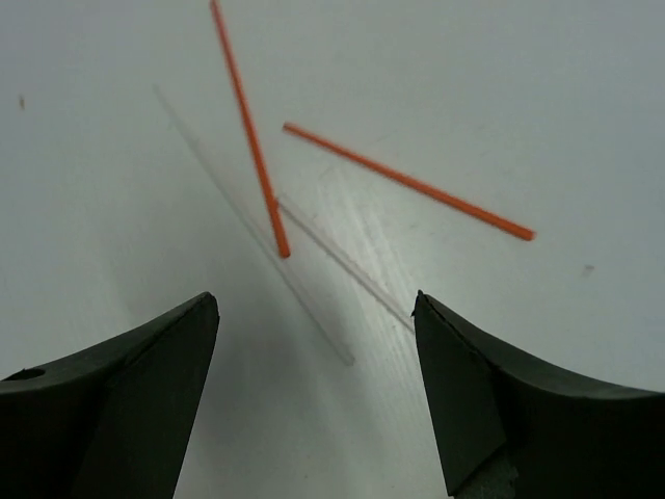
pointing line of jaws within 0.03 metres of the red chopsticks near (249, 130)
no

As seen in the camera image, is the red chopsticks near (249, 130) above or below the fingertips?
above

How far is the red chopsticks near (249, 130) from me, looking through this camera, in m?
0.279

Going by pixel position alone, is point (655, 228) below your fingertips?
no

